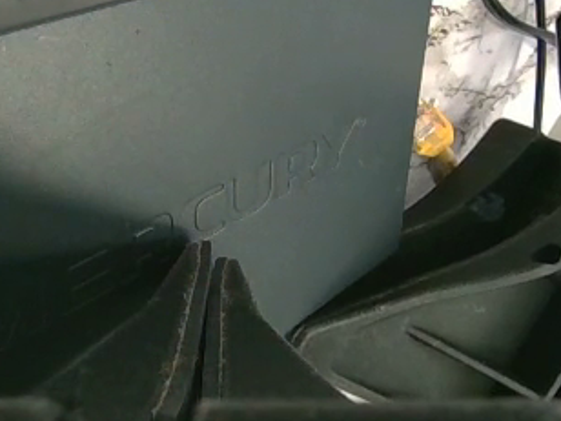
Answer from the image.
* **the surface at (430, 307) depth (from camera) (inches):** 8.2
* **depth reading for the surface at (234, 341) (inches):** 3.7
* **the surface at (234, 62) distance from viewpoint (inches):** 5.3
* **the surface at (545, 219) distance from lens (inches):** 8.8
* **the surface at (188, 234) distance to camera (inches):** 5.7
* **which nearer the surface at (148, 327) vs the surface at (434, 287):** surface at (148, 327)
